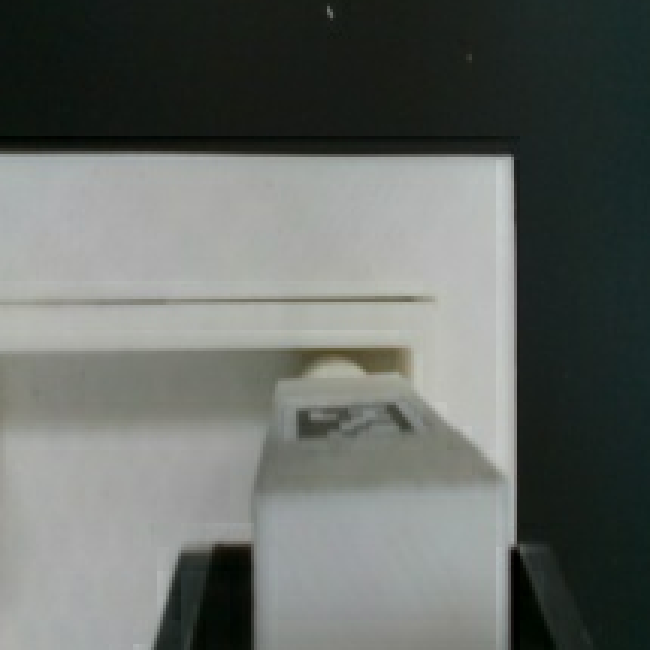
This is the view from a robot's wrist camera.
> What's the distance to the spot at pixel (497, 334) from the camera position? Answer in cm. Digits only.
12.3
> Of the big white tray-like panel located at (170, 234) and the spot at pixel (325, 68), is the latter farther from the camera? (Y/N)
Y
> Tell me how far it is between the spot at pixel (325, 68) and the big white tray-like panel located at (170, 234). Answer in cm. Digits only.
5.7
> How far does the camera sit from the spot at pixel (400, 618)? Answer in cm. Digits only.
6.1
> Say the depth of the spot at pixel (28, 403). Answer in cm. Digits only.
14.4
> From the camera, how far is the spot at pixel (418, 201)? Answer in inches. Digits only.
4.8
